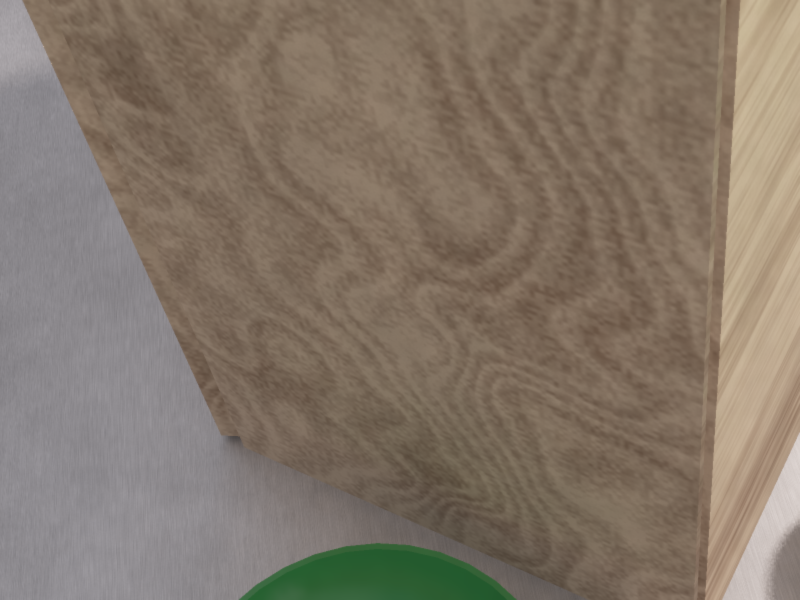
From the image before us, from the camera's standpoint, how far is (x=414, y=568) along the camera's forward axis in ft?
2.07

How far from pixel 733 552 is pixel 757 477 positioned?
1.45 inches

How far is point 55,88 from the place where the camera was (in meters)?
0.92

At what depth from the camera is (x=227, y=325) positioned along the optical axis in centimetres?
61.9

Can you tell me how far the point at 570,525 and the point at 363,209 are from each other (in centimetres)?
18.7

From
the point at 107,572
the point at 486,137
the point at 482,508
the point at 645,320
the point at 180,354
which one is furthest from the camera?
the point at 180,354

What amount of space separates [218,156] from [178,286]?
118mm

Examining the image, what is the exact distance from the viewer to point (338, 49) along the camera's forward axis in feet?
1.39

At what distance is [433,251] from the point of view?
0.48 meters

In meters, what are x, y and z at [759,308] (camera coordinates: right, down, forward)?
(0.126, 0.003, 0.484)

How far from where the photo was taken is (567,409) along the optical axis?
0.52m

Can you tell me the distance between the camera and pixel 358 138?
45.5 centimetres

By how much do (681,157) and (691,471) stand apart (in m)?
0.16

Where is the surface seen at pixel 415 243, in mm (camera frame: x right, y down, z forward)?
(5, -20, 486)

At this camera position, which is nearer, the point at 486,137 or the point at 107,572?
the point at 486,137

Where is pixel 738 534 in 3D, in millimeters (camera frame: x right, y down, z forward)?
(150, 104, 611)

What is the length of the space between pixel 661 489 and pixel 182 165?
0.726ft

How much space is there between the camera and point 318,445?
2.194ft

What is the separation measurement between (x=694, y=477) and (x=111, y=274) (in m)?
0.42

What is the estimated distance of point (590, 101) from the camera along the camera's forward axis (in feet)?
1.26

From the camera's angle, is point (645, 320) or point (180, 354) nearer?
point (645, 320)

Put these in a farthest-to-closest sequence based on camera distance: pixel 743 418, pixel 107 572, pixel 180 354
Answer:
pixel 180 354 > pixel 107 572 > pixel 743 418

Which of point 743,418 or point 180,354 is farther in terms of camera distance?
point 180,354
